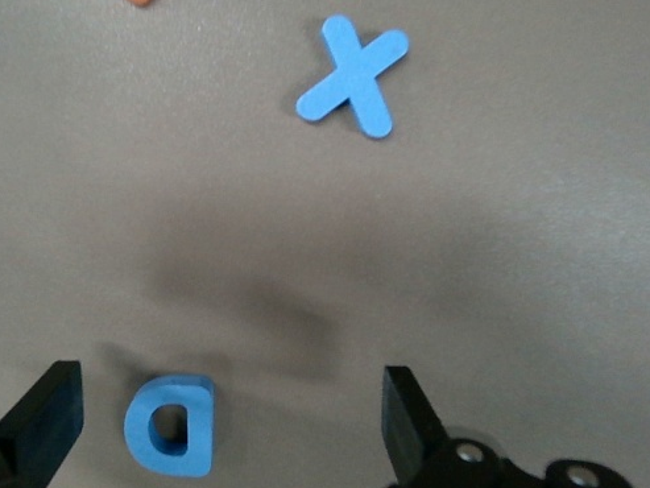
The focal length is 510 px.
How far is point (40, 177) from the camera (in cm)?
16.3
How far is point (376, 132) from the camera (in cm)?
15.3
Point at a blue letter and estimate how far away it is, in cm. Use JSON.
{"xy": [157, 454], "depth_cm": 16.5}
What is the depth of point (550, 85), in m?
0.156
